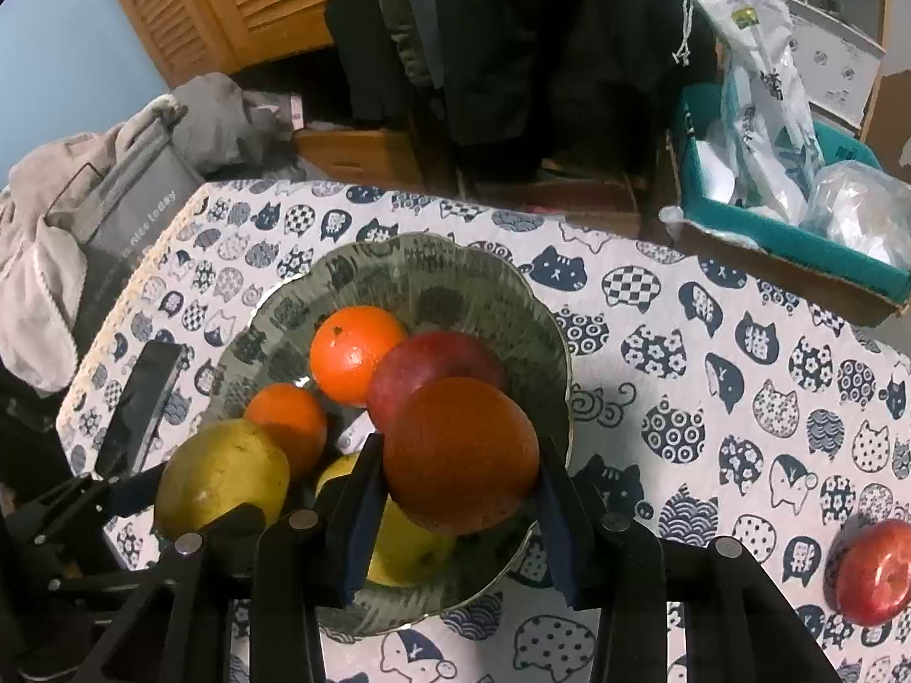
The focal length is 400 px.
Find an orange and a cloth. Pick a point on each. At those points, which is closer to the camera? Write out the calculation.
Orange: at (352, 339), depth ≈ 22.7 cm
Cloth: at (729, 406), depth ≈ 20.0 cm
Depths: 20.0 < 22.7
Closer: cloth
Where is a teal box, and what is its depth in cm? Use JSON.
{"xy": [786, 241], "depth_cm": 28.5}
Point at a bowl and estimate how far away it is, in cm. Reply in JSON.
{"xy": [437, 284], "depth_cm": 29.0}
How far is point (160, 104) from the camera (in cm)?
45.2
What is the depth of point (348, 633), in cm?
14.2
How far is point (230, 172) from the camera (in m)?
0.641
